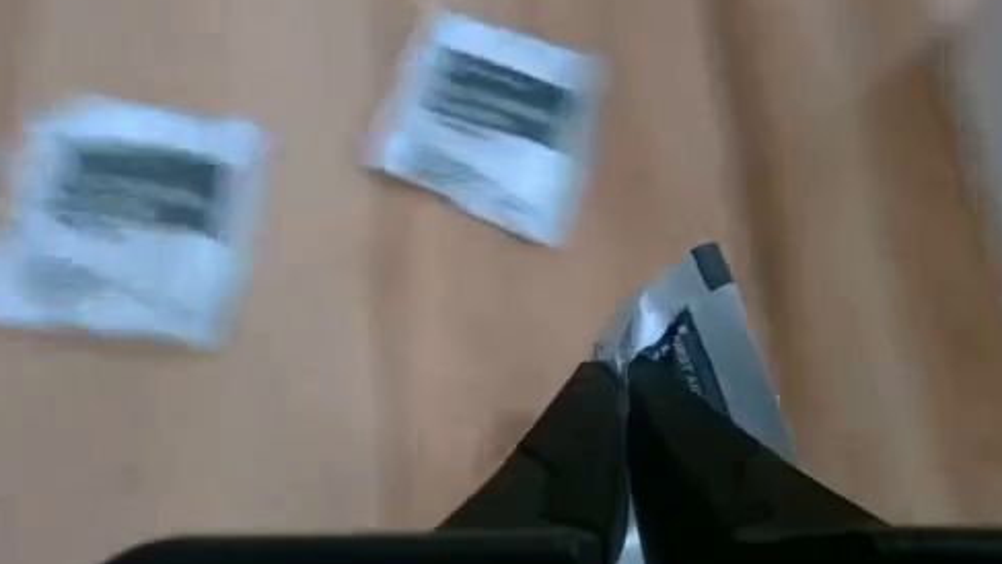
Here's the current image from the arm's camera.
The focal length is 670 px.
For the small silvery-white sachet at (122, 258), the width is 5.2 centimetres.
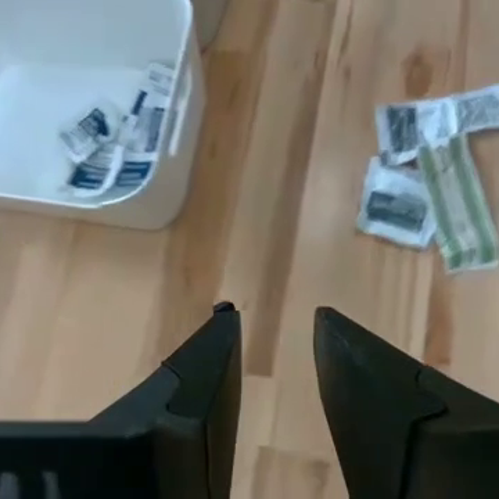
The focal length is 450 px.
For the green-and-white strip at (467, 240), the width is 3.2 centimetres.
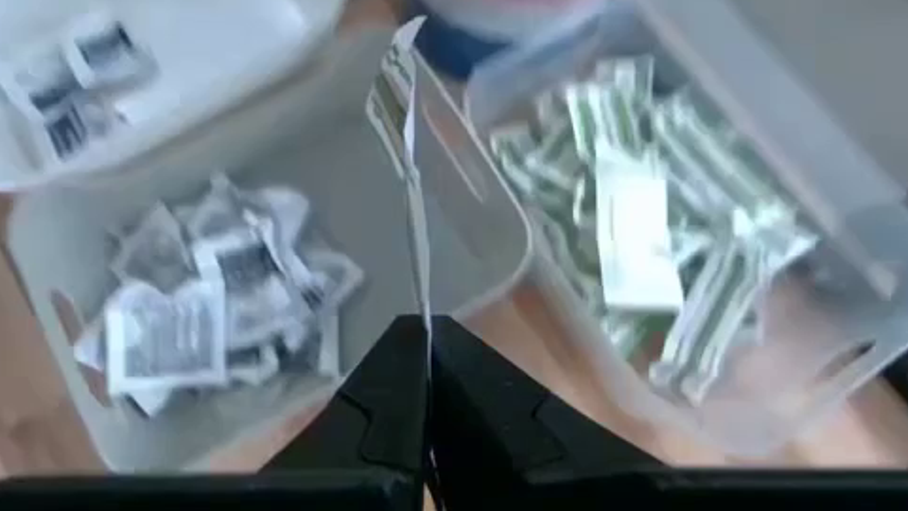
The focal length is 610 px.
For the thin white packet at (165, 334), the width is 5.3 centimetres.
